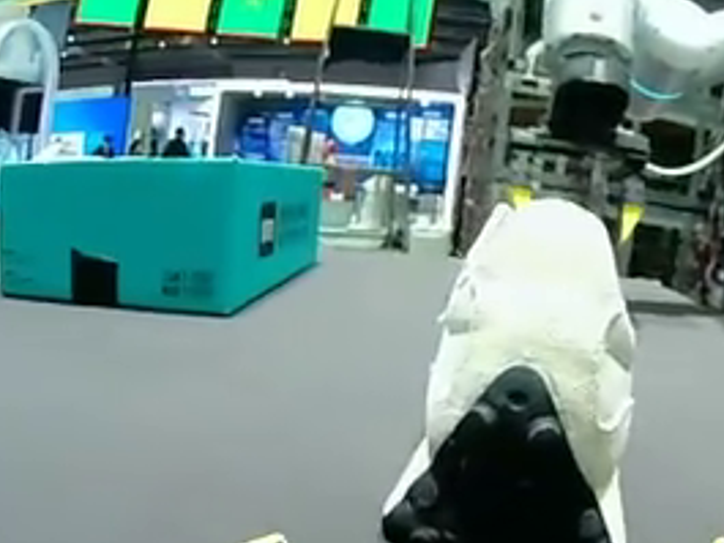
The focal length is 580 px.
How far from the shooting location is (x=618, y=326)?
17.6 centimetres

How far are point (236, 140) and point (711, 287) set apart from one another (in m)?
5.149

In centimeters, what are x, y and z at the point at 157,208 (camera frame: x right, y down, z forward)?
(-19.4, -6.1, 51.8)

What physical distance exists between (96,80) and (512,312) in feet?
23.236

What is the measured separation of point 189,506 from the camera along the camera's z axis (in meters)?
0.217

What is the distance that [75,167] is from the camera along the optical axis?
0.525m

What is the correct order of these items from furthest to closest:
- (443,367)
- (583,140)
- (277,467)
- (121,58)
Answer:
(121,58), (583,140), (277,467), (443,367)

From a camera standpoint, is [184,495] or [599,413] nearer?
[599,413]

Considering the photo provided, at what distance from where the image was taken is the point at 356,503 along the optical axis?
8.93 inches

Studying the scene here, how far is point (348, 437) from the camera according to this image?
0.290 metres

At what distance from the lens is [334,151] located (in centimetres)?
524.0

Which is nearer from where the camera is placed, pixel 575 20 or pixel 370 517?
pixel 370 517

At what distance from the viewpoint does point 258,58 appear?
6190 millimetres

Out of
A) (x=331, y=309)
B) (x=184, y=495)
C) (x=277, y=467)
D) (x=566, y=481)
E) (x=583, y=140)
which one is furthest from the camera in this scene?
(x=331, y=309)

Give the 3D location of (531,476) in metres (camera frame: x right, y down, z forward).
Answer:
(0.051, 0.063, 0.165)

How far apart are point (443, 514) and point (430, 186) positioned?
19.534 ft

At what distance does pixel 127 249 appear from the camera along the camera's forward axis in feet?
1.732

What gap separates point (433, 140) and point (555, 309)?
599.7 cm

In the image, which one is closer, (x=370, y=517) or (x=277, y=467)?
(x=370, y=517)

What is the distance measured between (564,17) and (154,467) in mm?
528

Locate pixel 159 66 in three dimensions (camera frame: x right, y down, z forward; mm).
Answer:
(-2463, -2362, 6184)

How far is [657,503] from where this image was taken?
220 mm

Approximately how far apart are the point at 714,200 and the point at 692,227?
0.574 ft
